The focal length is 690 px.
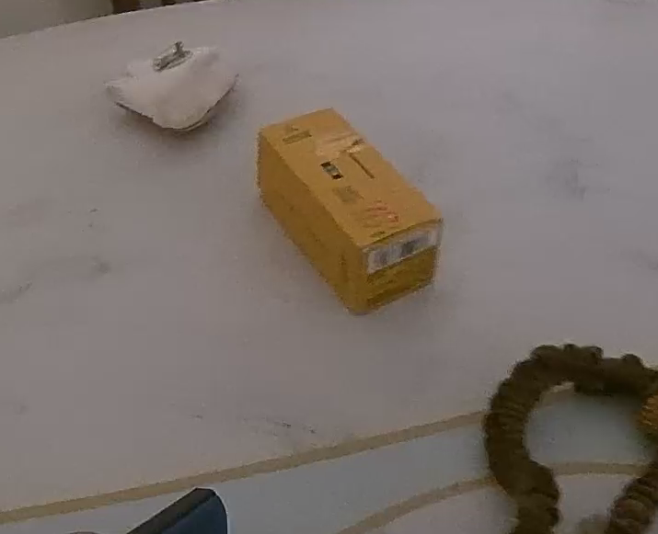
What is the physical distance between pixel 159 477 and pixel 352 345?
0.238 feet

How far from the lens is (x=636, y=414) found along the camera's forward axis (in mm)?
189

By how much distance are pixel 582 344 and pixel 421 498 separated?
7.8 centimetres

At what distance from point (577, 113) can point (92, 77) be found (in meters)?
0.243

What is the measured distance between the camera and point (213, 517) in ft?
0.419

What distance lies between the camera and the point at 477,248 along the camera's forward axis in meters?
0.245

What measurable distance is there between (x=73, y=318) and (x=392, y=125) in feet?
0.517

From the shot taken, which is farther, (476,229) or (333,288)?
(476,229)

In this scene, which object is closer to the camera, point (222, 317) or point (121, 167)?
point (222, 317)

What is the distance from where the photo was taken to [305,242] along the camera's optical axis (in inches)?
9.27

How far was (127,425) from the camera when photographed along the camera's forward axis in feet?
0.639

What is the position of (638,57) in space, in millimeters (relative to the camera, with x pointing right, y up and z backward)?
(174, 126, -358)

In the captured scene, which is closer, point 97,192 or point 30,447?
point 30,447

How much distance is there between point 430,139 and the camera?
11.45 inches

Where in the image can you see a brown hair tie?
(585, 463)

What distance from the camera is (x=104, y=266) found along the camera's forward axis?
24.1cm

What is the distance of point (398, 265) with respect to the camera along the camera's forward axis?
0.215m

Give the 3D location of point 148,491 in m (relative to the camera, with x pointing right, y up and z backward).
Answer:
(-0.052, -0.060, -0.180)
